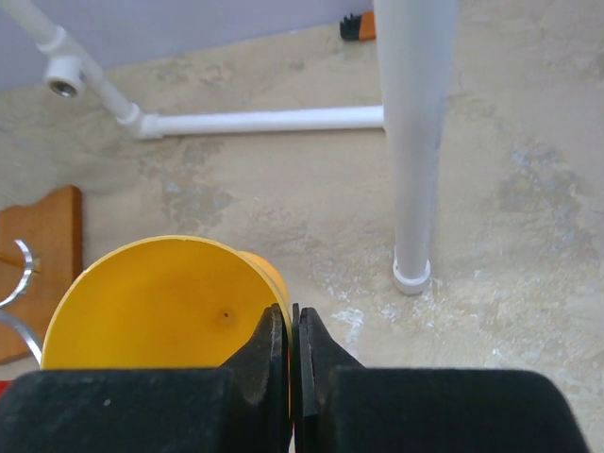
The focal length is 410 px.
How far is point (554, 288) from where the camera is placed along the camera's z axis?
385 mm

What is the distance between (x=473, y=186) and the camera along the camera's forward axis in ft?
1.450

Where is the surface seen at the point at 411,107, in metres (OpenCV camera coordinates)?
(0.041, -0.045, 0.155)

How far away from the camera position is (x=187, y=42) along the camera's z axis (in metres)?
0.613

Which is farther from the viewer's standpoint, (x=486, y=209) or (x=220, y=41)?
(x=220, y=41)

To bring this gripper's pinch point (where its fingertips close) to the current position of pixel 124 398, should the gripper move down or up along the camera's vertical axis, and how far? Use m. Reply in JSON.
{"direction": "up", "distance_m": 0.023}

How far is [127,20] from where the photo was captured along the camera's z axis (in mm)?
578

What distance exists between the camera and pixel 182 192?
0.525 m

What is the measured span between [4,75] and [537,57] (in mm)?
795

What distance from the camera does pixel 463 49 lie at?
1.680 ft

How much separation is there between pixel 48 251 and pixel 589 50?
0.696 m

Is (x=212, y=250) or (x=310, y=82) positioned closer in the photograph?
(x=212, y=250)

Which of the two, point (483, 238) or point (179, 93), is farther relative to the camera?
point (179, 93)

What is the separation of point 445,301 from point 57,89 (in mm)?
463

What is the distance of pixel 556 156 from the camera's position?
0.434 m

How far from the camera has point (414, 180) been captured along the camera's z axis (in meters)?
0.205

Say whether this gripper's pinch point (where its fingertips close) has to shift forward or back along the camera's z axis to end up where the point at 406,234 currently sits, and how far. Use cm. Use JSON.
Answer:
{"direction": "forward", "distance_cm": 12.8}

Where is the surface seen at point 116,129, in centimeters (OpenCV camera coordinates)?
(-27.2, -14.2, 59.6)

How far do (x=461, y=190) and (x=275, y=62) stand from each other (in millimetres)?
313

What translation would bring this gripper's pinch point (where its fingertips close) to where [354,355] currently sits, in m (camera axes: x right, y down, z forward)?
(0.055, 0.090, 0.258)

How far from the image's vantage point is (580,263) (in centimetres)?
38.8

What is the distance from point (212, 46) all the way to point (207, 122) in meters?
0.165

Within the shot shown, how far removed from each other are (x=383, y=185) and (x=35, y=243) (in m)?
0.446

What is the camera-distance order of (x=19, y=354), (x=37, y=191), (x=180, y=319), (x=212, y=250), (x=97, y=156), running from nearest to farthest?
(x=212, y=250) < (x=180, y=319) < (x=37, y=191) < (x=19, y=354) < (x=97, y=156)

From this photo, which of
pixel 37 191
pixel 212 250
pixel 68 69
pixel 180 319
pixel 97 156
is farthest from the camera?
pixel 97 156

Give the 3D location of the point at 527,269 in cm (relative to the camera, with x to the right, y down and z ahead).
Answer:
(21.9, 4.2, 39.7)

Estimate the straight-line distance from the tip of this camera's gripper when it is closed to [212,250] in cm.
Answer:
4.1
